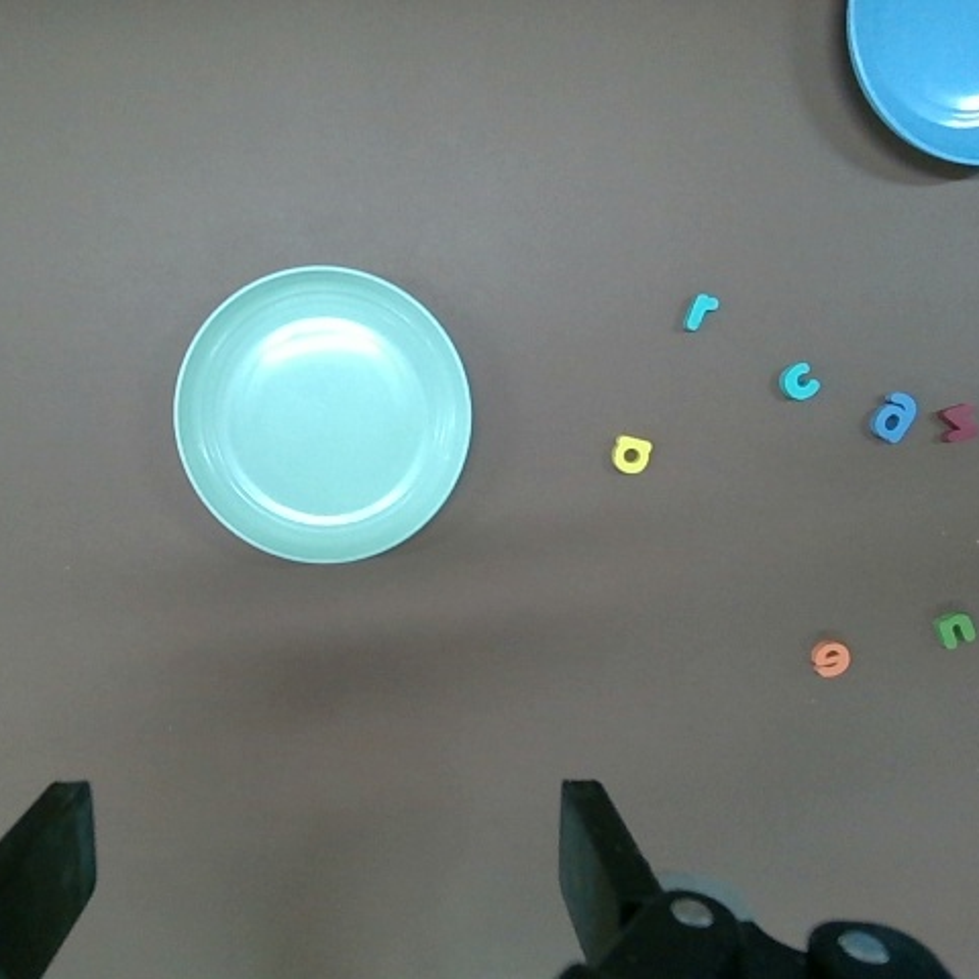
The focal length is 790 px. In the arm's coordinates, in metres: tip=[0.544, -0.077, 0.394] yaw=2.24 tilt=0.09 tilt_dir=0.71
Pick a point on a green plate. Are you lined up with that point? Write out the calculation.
Green plate: at (323, 415)
Spot straight below the gripper: (362, 486)
Gap right in the image ≈ -0.026 m
Gap up in the image ≈ 0.049 m
Image right, in the arm's axes = (cos(yaw), sin(yaw)) = (cos(2.24), sin(2.24)) = (-0.620, 0.784)
Image up, in the arm's axes = (-sin(yaw), cos(yaw)) = (-0.784, -0.620)
Move = gap right · image right + gap up · image up = -0.026 · (-0.620, 0.784) + 0.049 · (-0.784, -0.620) = (-0.022, -0.051) m
Goal = tip + move = (0.544, -0.077) + (-0.022, -0.051) = (0.522, -0.128) m
Distance to move = √((-0.022)² + (-0.051)²) = 0.056 m
Lined up (within 0.02 m)? 0.056 ≥ 0.02, so no
